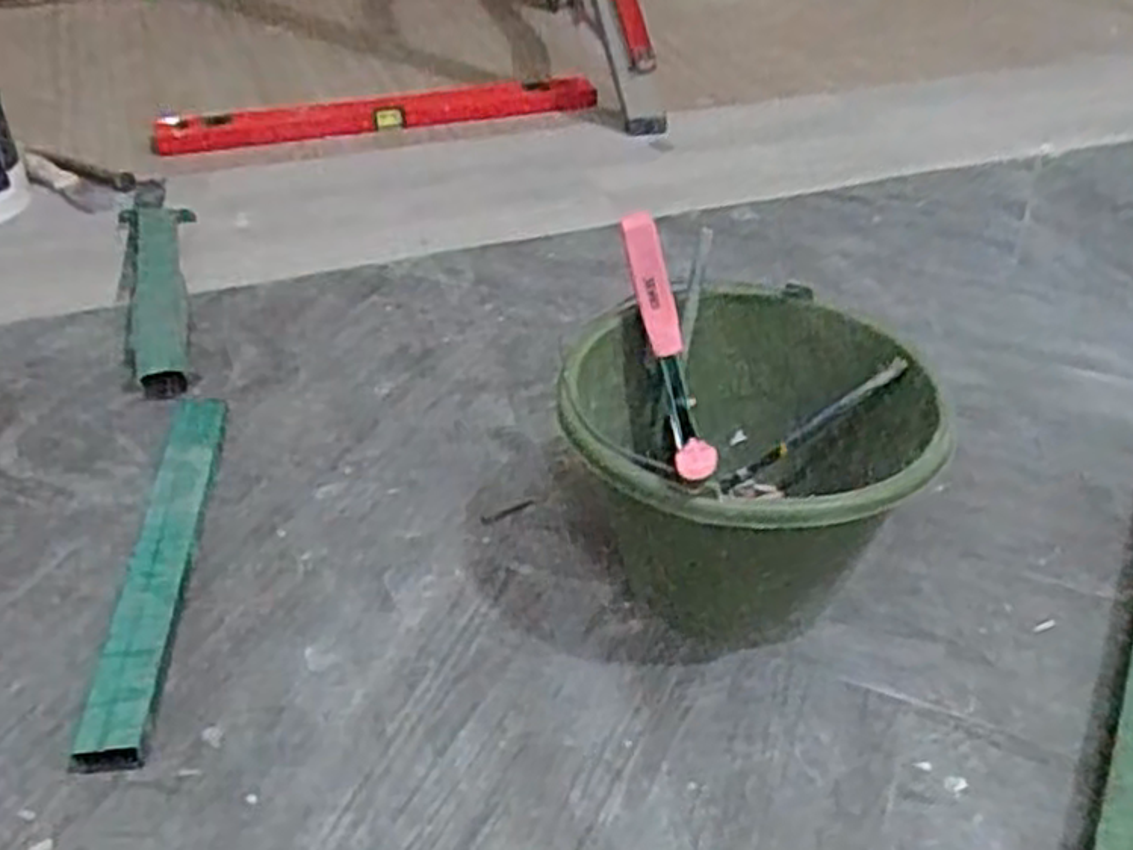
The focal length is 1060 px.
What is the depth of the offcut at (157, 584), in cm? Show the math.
Opposite edges: (201, 398), (101, 770)
Real span ~ 28.3 cm
Apparent span = sqrt((201 - 101)**2 + (770 - 398)**2) = 385 px
Distance from the camera = focal length * real span / apparent span = 1060 * 28.3 / 385 = 77.9 cm
